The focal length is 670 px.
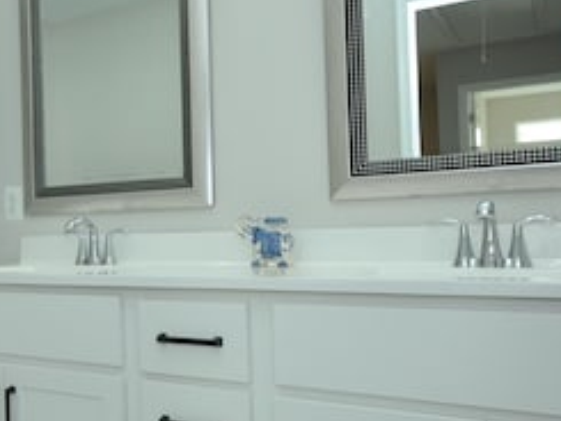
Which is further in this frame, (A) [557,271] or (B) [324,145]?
(B) [324,145]

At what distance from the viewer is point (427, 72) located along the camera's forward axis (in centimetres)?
178

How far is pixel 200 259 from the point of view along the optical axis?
6.45 ft

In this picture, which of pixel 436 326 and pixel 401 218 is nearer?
pixel 436 326

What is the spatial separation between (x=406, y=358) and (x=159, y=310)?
0.52 m

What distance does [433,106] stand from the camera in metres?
1.78

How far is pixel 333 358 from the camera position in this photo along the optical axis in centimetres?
136

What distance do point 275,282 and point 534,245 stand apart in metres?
0.63

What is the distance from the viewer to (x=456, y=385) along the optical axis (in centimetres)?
128

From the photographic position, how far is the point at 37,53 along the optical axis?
2203 mm

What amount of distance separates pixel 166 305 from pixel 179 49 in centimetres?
87

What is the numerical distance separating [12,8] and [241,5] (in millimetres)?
907

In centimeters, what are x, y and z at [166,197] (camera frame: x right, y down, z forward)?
(-35, -4, 202)

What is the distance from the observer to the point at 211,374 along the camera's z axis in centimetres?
144

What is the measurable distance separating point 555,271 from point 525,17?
0.59m

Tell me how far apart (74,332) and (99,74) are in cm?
94

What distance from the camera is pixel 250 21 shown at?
193 cm

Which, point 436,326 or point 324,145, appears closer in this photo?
point 436,326

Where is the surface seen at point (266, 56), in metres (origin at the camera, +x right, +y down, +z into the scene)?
(-0.05, -0.43, 1.91)

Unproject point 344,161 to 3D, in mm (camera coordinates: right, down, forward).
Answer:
(147, -126, 1815)

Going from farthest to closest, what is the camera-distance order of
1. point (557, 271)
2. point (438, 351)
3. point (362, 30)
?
point (362, 30)
point (557, 271)
point (438, 351)

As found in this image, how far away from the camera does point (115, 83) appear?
2.10 meters

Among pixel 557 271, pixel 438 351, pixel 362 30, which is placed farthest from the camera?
pixel 362 30
